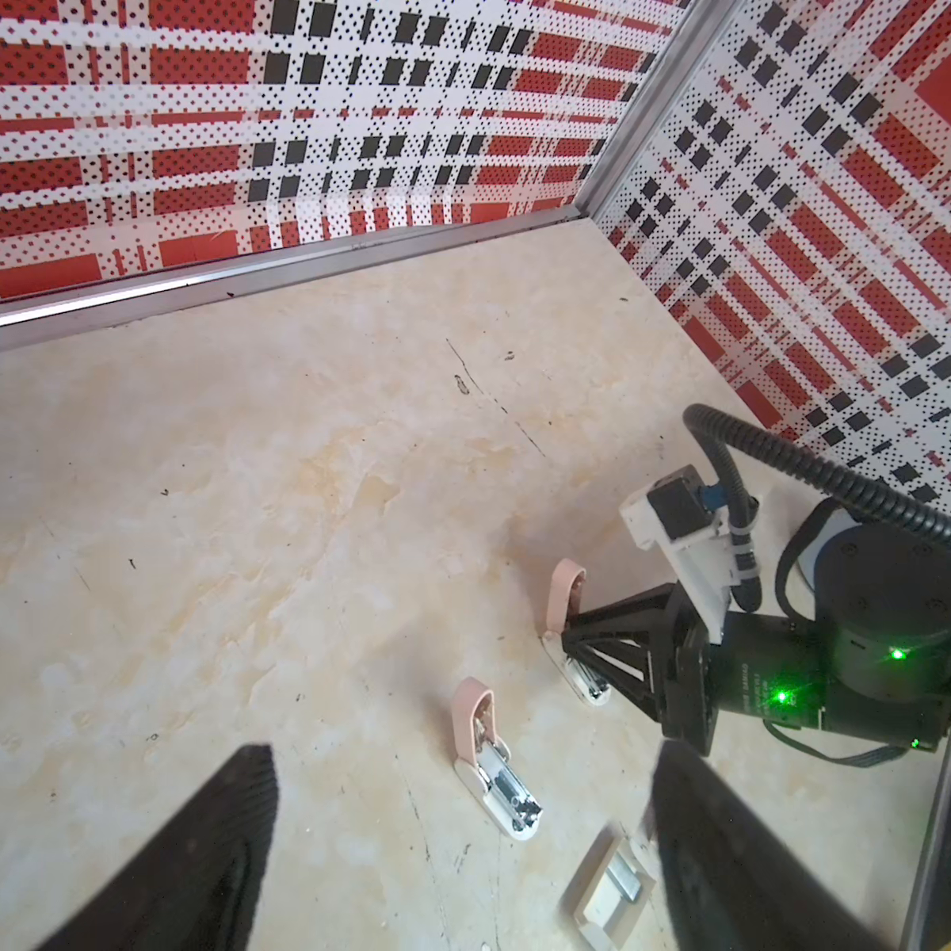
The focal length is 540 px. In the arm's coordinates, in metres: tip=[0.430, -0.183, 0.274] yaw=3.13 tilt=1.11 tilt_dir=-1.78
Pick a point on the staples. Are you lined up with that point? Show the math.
Staples: pixel (627, 878)
Where the gripper would land if lowered straight down: (282, 840)
Error right in the picture: about 0.224 m
Error up in the picture: about -0.019 m
Picture right, in the arm's axes = (cos(yaw), sin(yaw)) = (cos(3.13), sin(3.13)) = (-1.000, 0.012)
Picture up, in the arm's axes = (-sin(yaw), cos(yaw)) = (-0.012, -1.000)
Move = error right * picture right + error up * picture up = 0.224 * (-1.000, 0.012) + (-0.019) * (-0.012, -1.000) = (-0.224, 0.022) m
Goal = tip + move = (0.430, -0.183) + (-0.224, 0.022) = (0.206, -0.161) m
Length of the move = sqrt((-0.224)^2 + 0.022^2) = 0.225 m
Lined up (within 0.02 m)? 0.225 >= 0.02, so no
